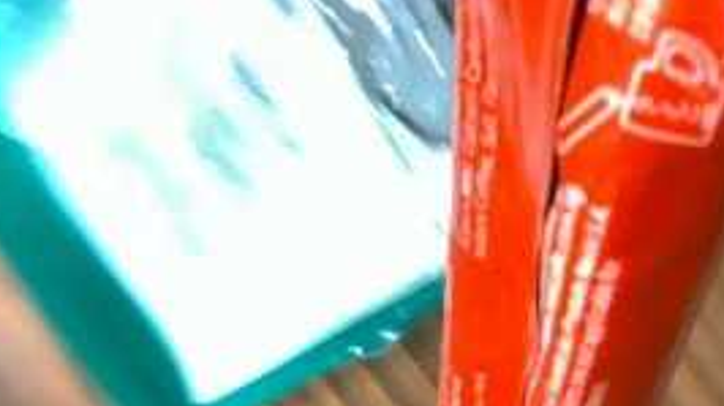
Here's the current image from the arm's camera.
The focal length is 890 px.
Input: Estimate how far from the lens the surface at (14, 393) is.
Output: 18.7 centimeters
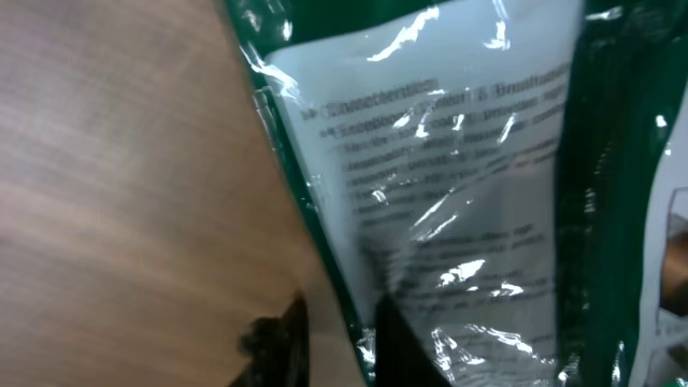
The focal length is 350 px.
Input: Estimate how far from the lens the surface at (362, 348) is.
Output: 10.3 centimeters
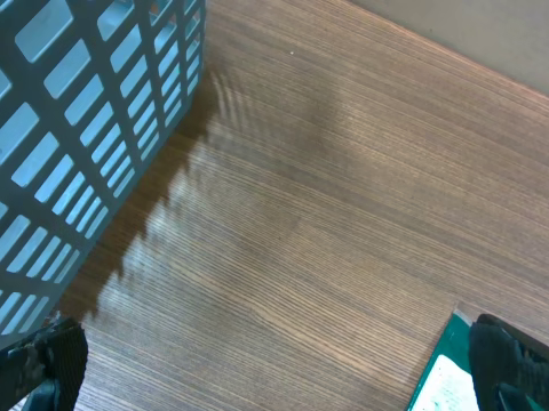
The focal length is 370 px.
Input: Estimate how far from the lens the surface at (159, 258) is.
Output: 32.2 centimeters
